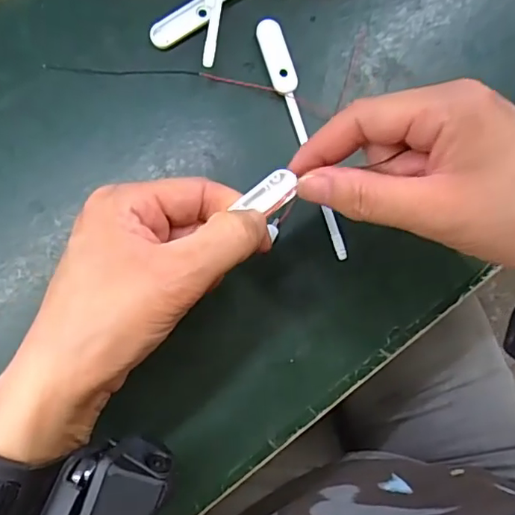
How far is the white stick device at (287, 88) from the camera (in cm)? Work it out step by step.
Opposite edges: (263, 19), (344, 260)
Physical span ≈ 14.7 cm
Apparent span = √((344 − 263)² + (260 − 19)²) = 254 px
Focal length ≈ 540 px
Distance = focal length × physical span / apparent span = 540 × 14.7 / 254 = 31.3 cm
